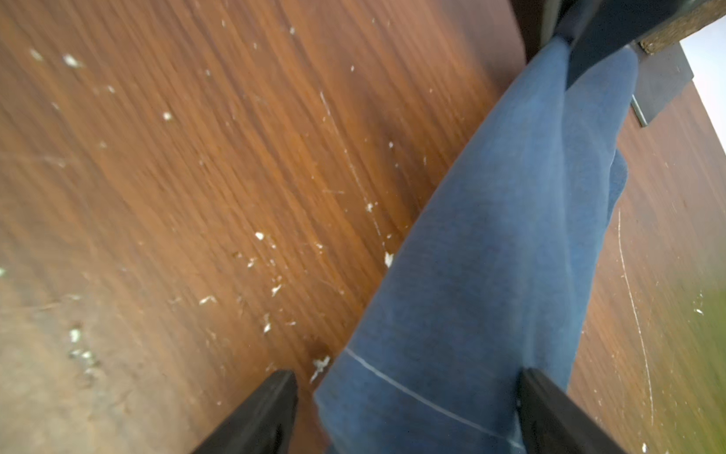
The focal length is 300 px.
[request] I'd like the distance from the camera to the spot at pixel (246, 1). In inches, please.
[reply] 5.7 inches.
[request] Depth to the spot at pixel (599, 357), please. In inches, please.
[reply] 7.6 inches.
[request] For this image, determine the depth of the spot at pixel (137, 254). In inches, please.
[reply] 4.5 inches.
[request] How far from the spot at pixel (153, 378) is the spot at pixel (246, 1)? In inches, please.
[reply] 6.1 inches.
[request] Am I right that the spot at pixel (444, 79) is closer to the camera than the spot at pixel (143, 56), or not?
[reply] No.
